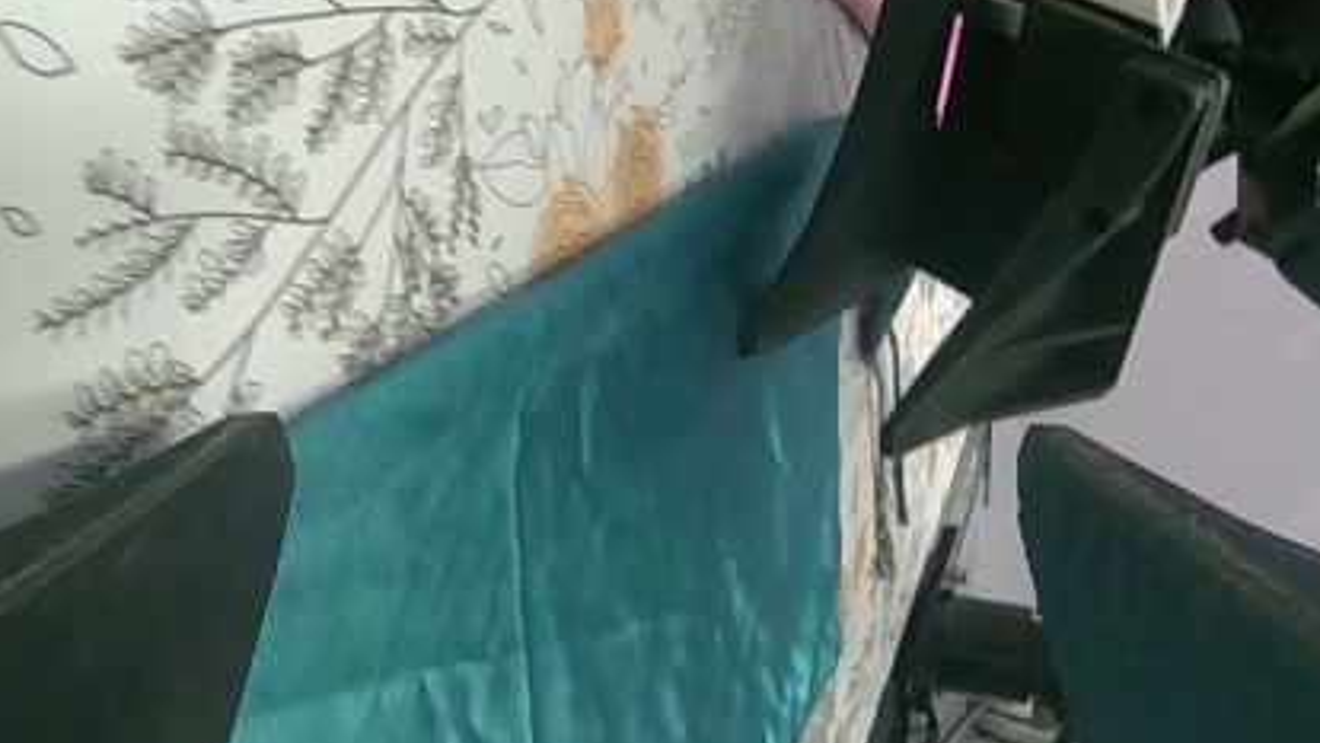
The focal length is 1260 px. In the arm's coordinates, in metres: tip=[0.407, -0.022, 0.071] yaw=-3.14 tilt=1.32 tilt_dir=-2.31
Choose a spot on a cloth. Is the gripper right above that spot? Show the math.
Cloth: at (546, 652)
Where the gripper would land: (276, 415)
Error right in the image ≈ 0.083 m
Error up in the image ≈ -0.062 m
Image right, in the arm's axes = (cos(yaw), sin(yaw)) = (cos(-3.14), sin(-3.14)) = (-1.000, -0.002)
Image up, in the arm's axes = (-sin(yaw), cos(yaw)) = (0.002, -1.000)
Move = error right × image right + error up × image up = 0.083 × (-1.000, -0.002) + (-0.062) × (0.002, -1.000) = (-0.083, 0.062) m
New position = tip + move = (0.407, -0.022) + (-0.083, 0.062) = (0.324, 0.040) m
Length of the move = √((-0.083)² + 0.062²) = 0.104 m
Lined up (within 0.02 m)? 0.104 ≥ 0.02, so no
